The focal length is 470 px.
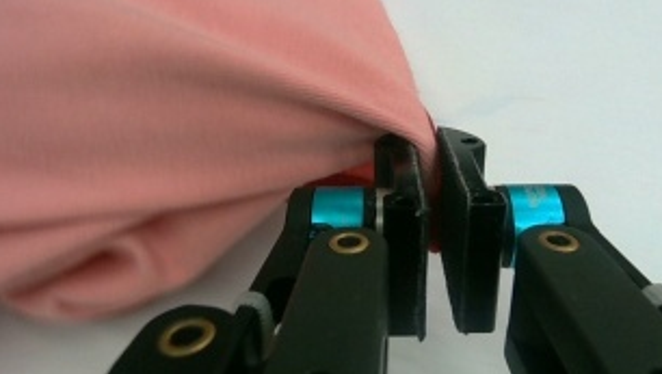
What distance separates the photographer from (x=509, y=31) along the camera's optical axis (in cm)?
19.0

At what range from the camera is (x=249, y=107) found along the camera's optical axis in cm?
11.9

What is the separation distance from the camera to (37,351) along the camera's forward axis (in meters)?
0.128

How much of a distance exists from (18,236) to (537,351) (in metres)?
0.116

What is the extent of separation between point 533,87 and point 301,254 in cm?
13.4

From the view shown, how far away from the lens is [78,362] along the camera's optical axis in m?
0.126

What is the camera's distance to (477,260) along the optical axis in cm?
8.1

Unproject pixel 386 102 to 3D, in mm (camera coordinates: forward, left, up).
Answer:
(115, -14, 21)

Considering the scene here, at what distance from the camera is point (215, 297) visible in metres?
0.124

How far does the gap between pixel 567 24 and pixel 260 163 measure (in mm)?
153

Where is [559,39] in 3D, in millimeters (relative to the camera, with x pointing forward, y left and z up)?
(187, -96, 62)

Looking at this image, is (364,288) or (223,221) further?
(223,221)

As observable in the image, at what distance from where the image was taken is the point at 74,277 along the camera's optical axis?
0.392 ft

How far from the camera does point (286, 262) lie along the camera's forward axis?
0.078m

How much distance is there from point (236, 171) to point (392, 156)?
4.2 cm

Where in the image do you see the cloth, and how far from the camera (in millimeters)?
(137, 96), 119 millimeters

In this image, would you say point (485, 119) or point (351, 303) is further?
point (485, 119)

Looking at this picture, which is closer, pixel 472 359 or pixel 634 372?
pixel 634 372
